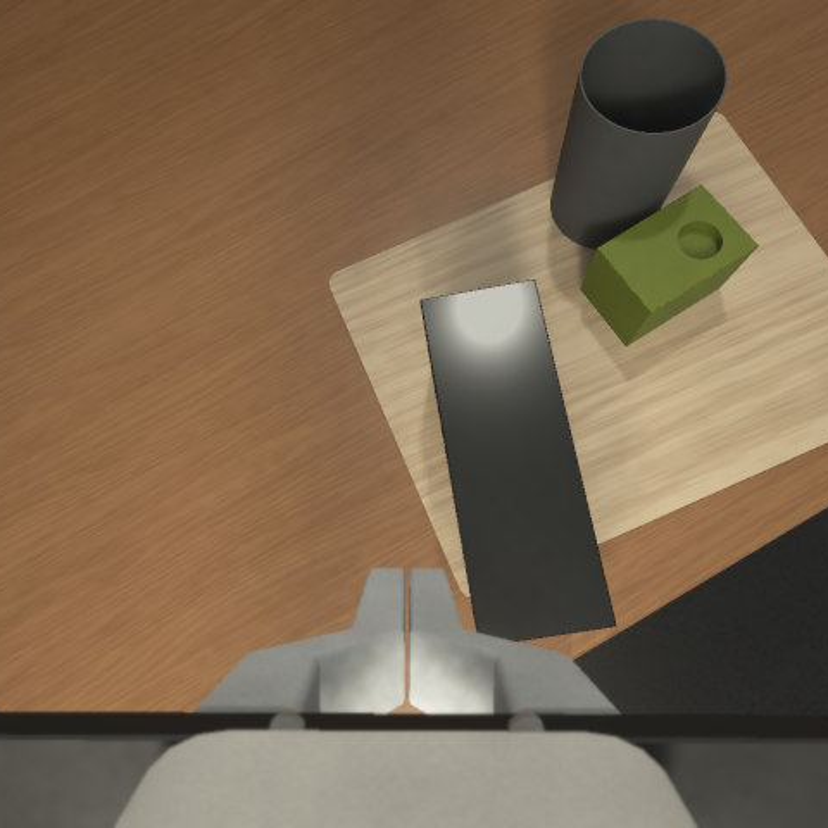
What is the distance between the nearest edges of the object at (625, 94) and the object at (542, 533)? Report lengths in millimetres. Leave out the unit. 96
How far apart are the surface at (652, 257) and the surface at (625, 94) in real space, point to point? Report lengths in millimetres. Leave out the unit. 116
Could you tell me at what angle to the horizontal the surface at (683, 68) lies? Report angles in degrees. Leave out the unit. 90
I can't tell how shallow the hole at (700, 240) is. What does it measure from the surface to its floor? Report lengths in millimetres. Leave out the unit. 8
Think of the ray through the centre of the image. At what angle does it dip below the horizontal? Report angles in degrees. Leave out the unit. 74
